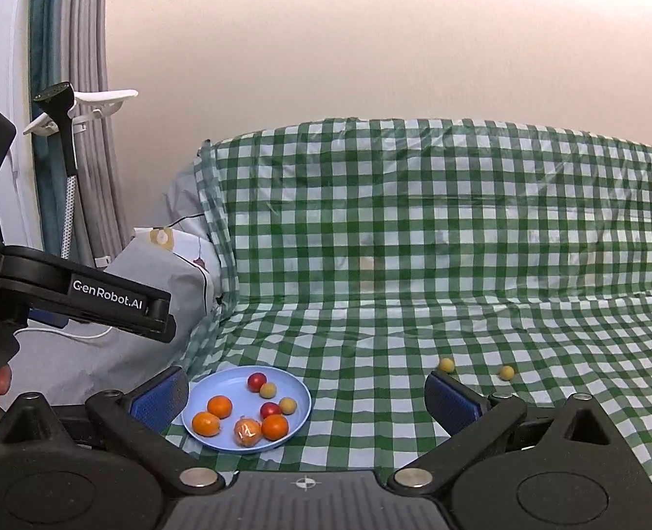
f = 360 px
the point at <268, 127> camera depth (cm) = 97
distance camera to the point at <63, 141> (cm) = 73
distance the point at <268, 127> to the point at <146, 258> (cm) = 52
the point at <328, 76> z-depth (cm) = 91
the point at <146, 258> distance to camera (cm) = 68
